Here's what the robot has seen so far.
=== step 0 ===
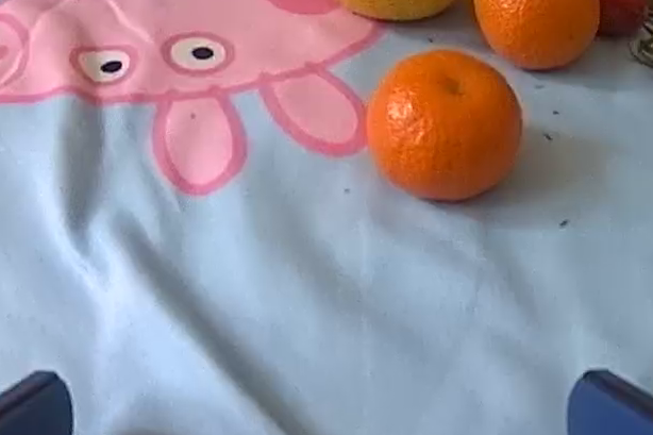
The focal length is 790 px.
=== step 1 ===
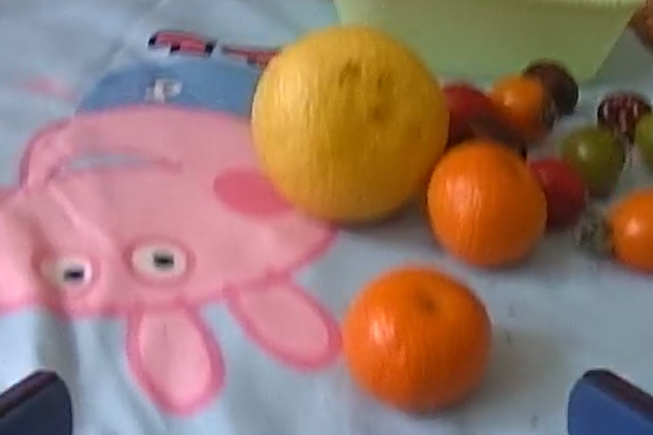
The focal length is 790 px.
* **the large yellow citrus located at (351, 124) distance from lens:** 24.7 cm
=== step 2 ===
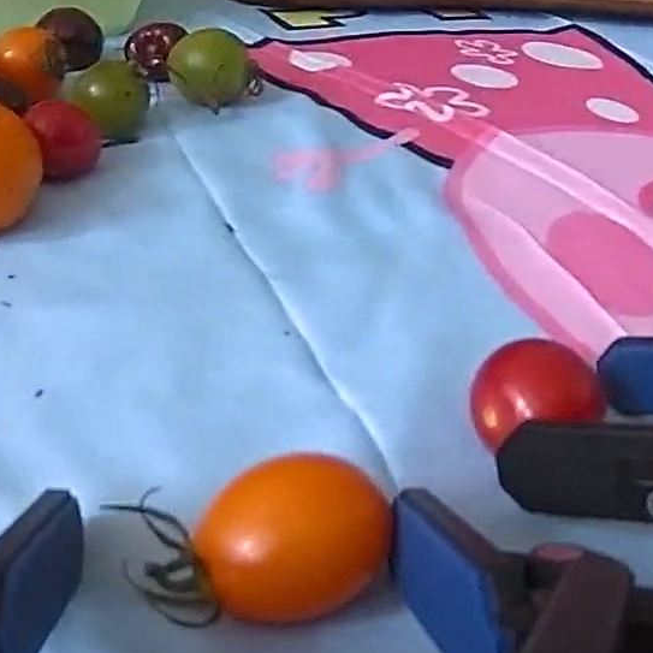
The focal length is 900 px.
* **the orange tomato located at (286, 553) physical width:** 3.3 cm
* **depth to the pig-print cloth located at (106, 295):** 22.1 cm
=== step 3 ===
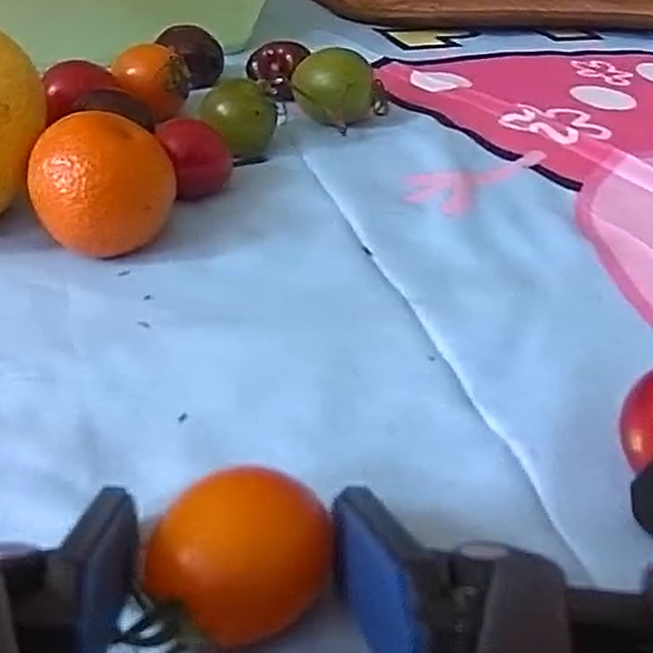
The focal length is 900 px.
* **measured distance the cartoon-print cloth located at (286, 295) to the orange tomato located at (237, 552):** 10.5 cm
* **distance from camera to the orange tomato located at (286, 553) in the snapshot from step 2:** 13.9 cm
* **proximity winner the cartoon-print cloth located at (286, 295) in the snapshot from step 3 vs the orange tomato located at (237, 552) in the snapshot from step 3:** The orange tomato
